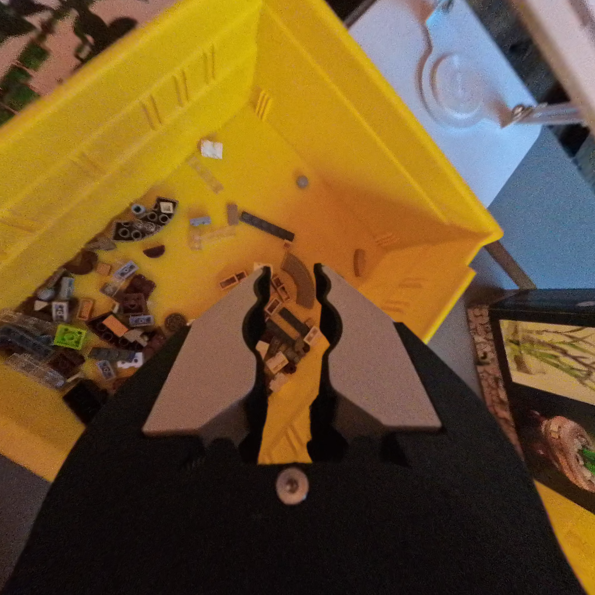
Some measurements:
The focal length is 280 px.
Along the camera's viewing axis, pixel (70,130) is 5.0 inches out.
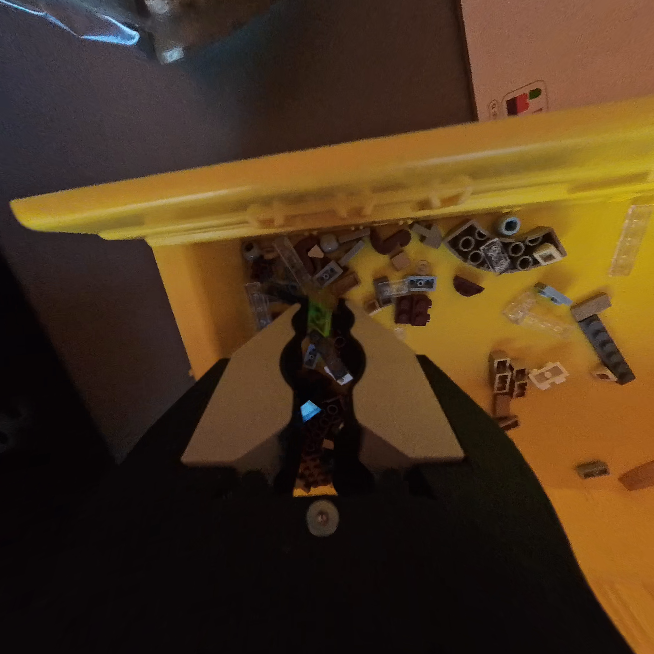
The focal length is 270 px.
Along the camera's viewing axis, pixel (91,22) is 3.4 inches out.
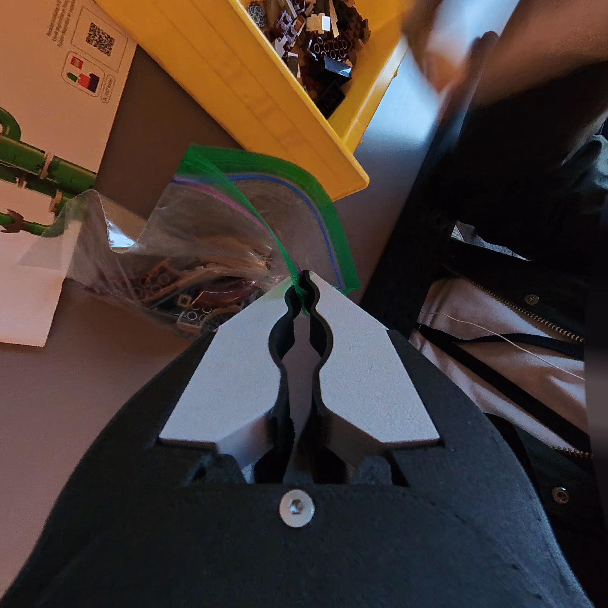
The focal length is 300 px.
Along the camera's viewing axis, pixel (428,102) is 14.5 inches out.
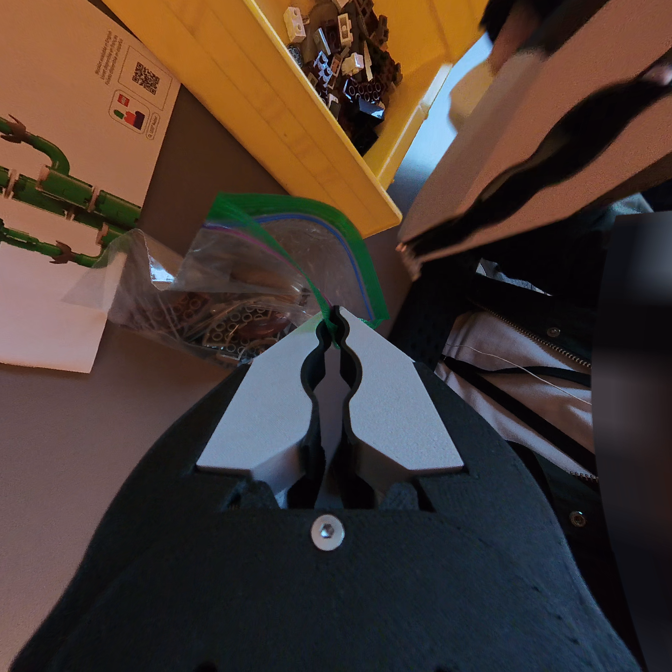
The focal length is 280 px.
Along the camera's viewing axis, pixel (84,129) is 6.1 inches out.
